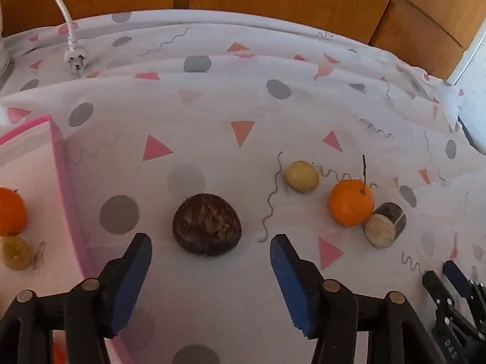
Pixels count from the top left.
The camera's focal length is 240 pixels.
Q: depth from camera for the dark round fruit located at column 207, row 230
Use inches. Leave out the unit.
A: 5.8
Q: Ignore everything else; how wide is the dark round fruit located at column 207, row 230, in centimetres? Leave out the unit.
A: 4.6
